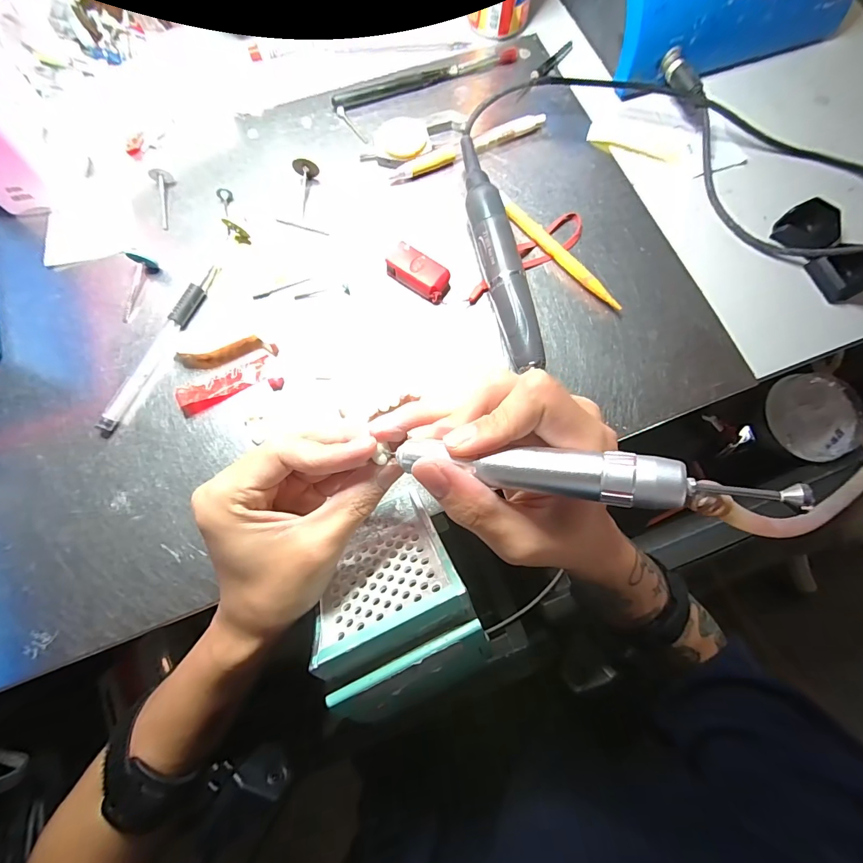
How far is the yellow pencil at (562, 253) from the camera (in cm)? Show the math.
Opposite edges: (503, 202), (620, 311)
True size parallel to the image plane ≈ 11.8 cm
Size in the image = sqrt((620 - 503)^2 + (311 - 202)^2) = 160 px
Focal length ≈ 400 px
Distance = focal length * true size / size in the image = 400 * 11.8 / 160 = 29.5 cm
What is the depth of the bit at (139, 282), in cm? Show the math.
Opposite edges: (128, 252), (127, 322)
True size parallel to the image plane ≈ 4.9 cm
Size in the image = sqrt((128 - 127)^2 + (322 - 252)^2) = 70 px
Distance = focal length * true size / size in the image = 400 * 4.9 / 70 = 28.0 cm
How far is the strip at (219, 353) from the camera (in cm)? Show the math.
Opposite edges: (180, 363), (263, 343)
True size parallel to the image plane ≈ 5.8 cm
Size in the image = sqrt((263 - 180)^2 + (363 - 343)^2) = 85 px
Distance = focal length * true size / size in the image = 400 * 5.8 / 85 = 27.3 cm
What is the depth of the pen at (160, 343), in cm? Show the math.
Opposite edges: (215, 266), (101, 436)
True size parallel to the image plane ≈ 13.7 cm
Size in the image = sqrt((215 - 101)^2 + (436 - 266)^2) = 205 px
Distance = focal length * true size / size in the image = 400 * 13.7 / 205 = 26.7 cm
